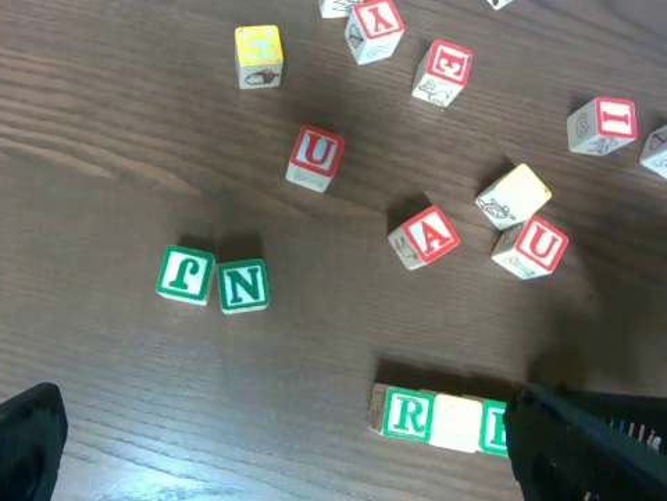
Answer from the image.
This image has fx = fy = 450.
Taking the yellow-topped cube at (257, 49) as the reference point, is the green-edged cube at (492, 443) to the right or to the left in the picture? right
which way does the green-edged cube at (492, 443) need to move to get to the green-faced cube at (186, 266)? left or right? left
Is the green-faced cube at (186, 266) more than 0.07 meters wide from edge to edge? No.
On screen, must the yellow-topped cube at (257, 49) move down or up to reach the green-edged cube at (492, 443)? down
